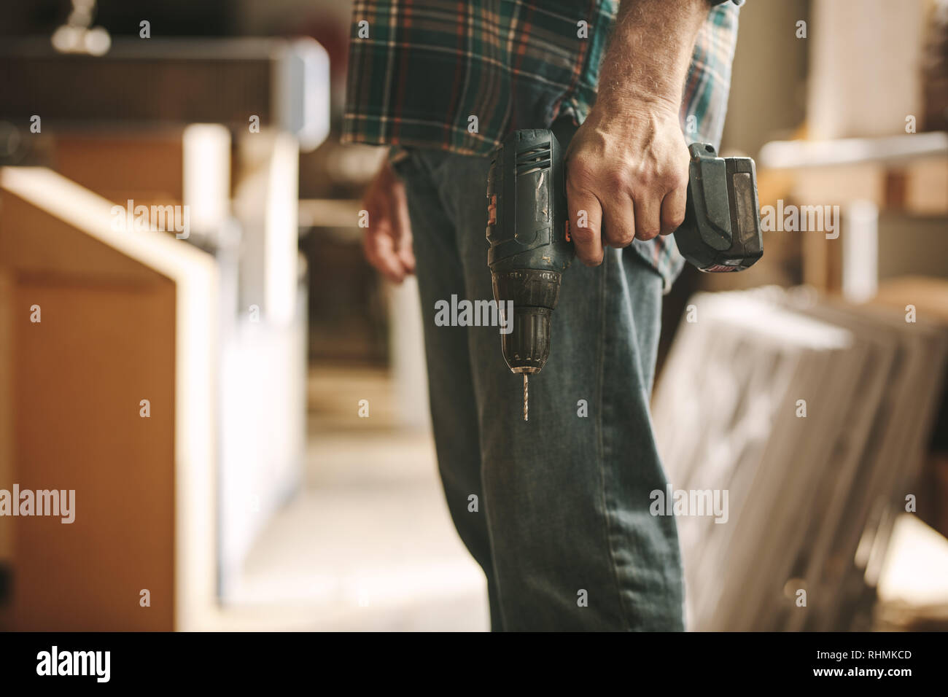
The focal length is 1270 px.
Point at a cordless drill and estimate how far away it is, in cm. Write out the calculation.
Pixel: (550, 237)
Edges: (487, 254), (755, 195)
Size in the image = √((755 − 487)² + (254 − 195)²) = 274 px
Physical size ≈ 20.9 cm
Distance from the camera = focal length × physical size ÷ size in the image = 1270 × 20.9 ÷ 274 = 96.9 cm
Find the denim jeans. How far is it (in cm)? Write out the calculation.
Pixel: (563, 453)
Edges: (457, 157), (612, 628)
Size in the image = √((612 − 457)² + (628 − 157)²) = 496 px
Physical size ≈ 41.2 cm
Distance from the camera = focal length × physical size ÷ size in the image = 1270 × 41.2 ÷ 496 = 105.5 cm
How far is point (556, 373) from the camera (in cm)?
105.0
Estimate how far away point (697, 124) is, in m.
1.11
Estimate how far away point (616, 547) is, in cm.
104.2
